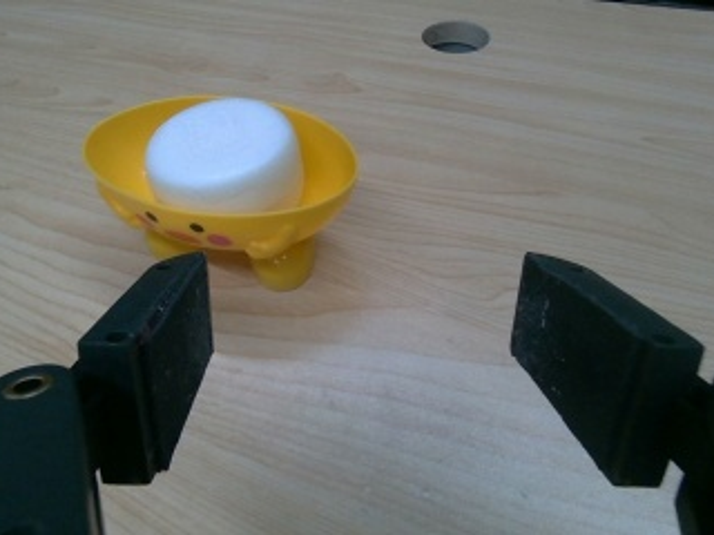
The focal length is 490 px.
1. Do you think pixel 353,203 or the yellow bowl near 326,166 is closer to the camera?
yellow bowl near 326,166
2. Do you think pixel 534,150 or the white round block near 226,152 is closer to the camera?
white round block near 226,152
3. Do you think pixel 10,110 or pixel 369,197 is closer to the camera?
pixel 369,197
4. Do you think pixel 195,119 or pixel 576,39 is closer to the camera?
pixel 195,119
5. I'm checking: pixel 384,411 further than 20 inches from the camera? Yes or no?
No.
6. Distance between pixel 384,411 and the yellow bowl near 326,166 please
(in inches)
4.2
